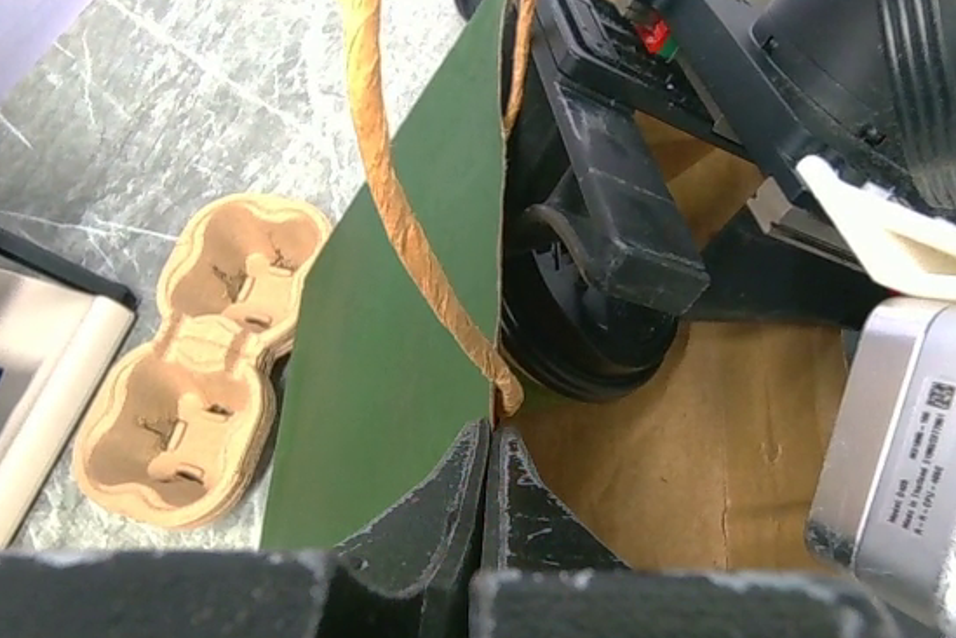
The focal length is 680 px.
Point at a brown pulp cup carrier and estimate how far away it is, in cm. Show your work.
Position in the image: (178, 422)
Edges: (133, 516), (291, 201)
Size in the image = sqrt((291 - 133)^2 + (516 - 201)^2) = 352 px
Real size ≈ 20.9 cm
Distance from the camera = focal length * real size / size in the image = 680 * 20.9 / 352 = 40.4 cm
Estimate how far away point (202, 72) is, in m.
0.580
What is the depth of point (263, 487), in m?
0.432
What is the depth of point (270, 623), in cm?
3.2
